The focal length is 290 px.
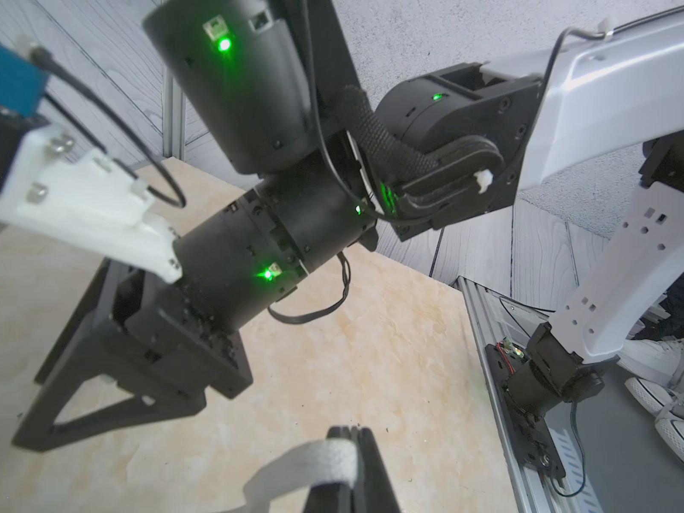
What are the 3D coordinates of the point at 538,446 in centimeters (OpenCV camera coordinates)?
(27.0, 24.5, 38.2)

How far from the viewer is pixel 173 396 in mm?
121

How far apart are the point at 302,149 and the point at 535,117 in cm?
10.3

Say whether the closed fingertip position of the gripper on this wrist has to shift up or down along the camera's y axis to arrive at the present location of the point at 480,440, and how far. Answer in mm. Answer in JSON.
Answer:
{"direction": "down", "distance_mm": 174}

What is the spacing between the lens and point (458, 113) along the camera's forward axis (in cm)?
12.0

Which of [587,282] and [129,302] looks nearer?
[129,302]

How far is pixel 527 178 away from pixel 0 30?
55.7 cm

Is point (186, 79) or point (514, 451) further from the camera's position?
point (514, 451)

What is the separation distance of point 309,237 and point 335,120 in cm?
4.8

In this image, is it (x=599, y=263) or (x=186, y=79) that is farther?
(x=599, y=263)

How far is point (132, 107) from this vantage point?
0.523 metres

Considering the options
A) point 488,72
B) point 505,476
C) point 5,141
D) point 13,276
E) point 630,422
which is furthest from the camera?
point 630,422

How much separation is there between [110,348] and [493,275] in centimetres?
75.3

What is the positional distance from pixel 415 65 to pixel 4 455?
27.41 inches

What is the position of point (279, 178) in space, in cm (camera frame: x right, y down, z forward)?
(-2.9, -3.3, 13.5)

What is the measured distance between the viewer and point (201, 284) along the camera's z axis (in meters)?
0.125

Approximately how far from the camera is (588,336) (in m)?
0.332

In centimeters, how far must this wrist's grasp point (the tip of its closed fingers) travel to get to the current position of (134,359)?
8.3

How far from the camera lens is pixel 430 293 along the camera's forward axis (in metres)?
0.599

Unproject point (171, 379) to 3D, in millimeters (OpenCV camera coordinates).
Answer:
(-70, 48, 115)

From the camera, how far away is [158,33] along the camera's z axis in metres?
0.088

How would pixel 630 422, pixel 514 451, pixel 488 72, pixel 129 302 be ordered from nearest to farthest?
pixel 129 302 < pixel 488 72 < pixel 514 451 < pixel 630 422

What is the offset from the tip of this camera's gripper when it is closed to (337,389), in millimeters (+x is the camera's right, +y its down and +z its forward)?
(-5, 99, 254)

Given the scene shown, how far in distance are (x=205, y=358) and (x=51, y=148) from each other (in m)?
0.083

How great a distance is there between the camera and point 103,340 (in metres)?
0.100

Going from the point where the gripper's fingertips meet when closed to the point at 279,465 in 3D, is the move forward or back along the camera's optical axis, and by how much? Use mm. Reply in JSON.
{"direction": "back", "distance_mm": 18}

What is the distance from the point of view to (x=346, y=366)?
37.7cm
